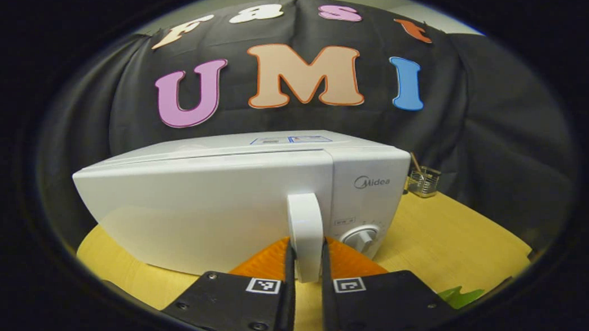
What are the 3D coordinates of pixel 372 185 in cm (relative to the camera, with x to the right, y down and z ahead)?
(6.1, 1.8, 13.2)

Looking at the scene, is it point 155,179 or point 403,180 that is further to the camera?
point 403,180

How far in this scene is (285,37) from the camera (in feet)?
1.401

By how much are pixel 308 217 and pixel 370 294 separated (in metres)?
0.067

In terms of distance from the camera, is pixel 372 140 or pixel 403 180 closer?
pixel 403 180

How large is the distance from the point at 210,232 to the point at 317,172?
10.8 cm

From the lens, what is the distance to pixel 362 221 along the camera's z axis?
0.476 ft

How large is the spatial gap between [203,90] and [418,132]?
729 mm

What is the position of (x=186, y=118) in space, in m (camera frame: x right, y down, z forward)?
(-0.354, -0.175, 0.495)

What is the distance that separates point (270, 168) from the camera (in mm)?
119

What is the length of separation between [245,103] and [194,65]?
24.8 centimetres

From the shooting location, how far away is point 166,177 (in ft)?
0.378

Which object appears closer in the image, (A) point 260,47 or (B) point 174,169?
(B) point 174,169

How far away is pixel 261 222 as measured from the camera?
5.20 inches

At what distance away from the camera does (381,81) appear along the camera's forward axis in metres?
0.495

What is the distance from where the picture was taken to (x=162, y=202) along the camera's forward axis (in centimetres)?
12.2

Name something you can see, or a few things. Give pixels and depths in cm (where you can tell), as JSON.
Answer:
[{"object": "pale wooden bench", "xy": [453, 232], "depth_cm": 25.5}, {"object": "microwave oven", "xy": [215, 203], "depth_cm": 12.4}, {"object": "small glass jar", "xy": [422, 181]}, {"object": "control knob", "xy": [361, 239], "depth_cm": 14.2}]

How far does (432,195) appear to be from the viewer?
0.429 m
